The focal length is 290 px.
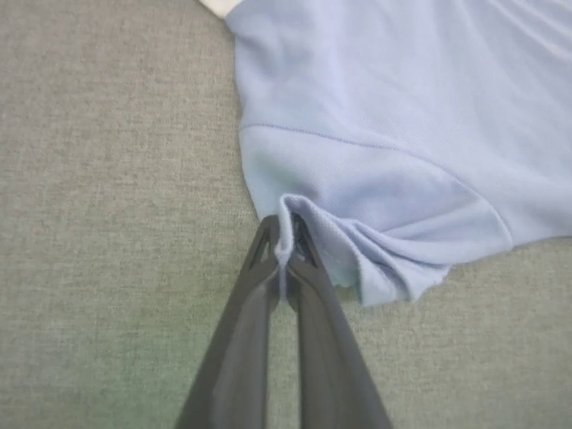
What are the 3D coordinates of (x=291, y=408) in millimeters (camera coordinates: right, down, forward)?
(2, 81, 123)

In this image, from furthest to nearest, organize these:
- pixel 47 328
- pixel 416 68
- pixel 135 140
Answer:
pixel 416 68 > pixel 135 140 > pixel 47 328

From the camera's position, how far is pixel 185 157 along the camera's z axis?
0.451 feet

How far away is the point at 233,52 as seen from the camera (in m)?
0.15

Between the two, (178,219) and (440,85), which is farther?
(440,85)

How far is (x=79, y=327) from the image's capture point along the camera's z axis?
0.11m

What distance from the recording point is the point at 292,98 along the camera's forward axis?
137mm

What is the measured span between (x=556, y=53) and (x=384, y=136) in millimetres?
142

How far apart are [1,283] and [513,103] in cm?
27.0

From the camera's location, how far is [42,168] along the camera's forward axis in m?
0.13

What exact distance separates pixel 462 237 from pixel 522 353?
0.209 feet

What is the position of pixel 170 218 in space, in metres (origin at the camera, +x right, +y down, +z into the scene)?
(-0.053, 0.002, 0.130)

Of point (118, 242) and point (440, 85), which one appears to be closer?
point (118, 242)

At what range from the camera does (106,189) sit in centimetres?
12.8

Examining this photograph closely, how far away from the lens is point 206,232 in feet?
0.43

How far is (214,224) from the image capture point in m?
0.13

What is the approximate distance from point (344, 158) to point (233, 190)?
53 mm
